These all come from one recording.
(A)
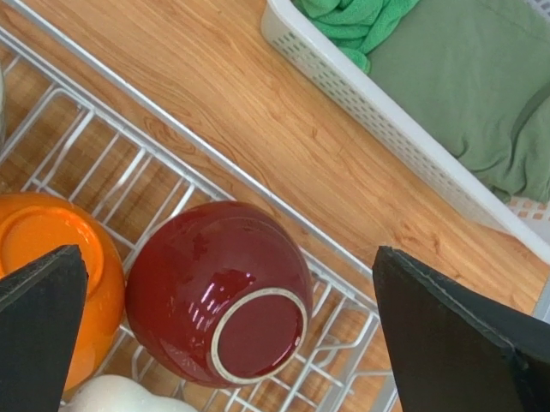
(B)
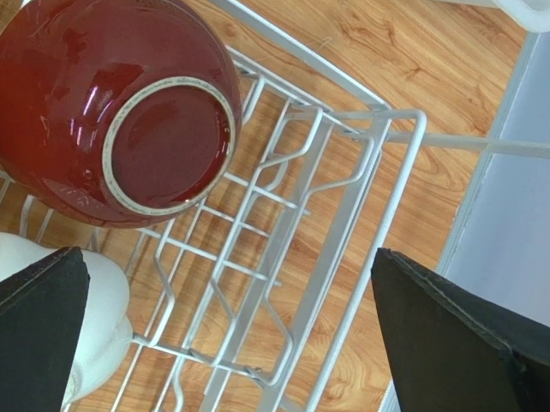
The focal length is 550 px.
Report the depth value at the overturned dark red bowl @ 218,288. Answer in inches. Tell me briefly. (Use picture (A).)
About 11.6 in from the camera.
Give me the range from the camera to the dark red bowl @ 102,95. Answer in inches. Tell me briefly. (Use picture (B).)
About 8.1 in.
